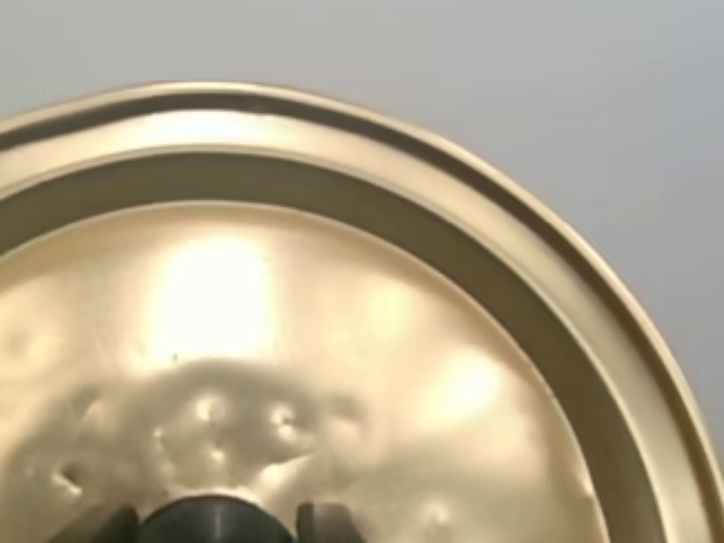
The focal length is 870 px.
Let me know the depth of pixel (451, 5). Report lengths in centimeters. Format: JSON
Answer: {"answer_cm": 25.8}
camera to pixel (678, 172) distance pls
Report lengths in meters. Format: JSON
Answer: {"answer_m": 0.247}
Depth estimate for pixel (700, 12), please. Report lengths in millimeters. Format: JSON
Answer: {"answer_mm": 271}
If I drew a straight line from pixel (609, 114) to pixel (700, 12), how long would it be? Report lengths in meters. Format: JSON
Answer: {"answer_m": 0.051}
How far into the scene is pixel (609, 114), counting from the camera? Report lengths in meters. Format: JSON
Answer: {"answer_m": 0.251}
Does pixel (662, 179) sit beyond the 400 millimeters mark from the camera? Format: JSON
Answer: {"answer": false}
